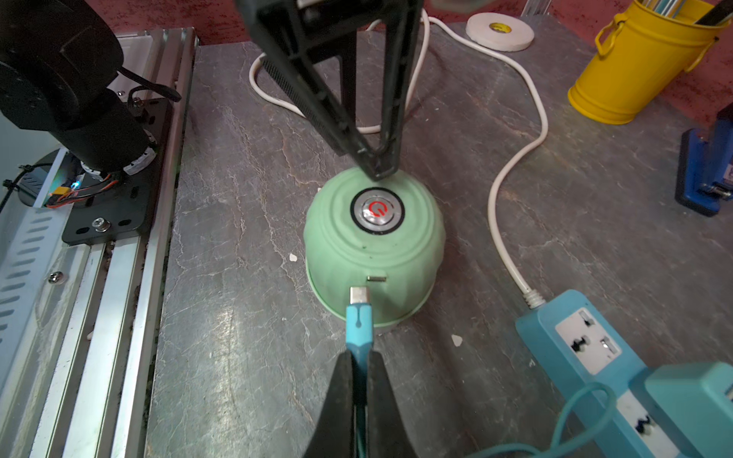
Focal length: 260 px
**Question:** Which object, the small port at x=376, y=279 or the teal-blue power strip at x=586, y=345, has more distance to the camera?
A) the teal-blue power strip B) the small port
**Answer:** A

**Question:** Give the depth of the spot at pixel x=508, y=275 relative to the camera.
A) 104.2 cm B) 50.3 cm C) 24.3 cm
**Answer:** C

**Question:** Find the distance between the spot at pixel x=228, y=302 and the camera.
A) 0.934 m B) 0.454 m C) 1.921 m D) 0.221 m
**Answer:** D

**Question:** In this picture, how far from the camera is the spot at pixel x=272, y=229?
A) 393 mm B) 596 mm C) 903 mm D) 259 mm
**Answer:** D

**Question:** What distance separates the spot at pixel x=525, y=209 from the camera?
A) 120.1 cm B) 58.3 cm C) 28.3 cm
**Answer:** C

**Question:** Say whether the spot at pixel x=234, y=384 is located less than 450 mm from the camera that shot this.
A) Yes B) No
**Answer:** A

